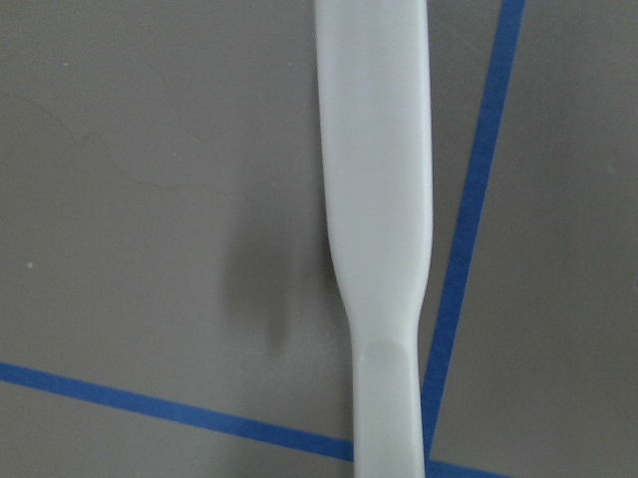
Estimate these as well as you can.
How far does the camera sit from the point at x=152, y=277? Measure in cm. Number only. 23.2
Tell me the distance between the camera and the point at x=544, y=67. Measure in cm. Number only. 20.6
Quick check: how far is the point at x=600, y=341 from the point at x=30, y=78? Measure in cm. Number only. 30.4
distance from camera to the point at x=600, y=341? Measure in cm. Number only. 21.2
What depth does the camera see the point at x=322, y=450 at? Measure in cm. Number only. 22.9
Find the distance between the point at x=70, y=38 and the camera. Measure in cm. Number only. 22.7
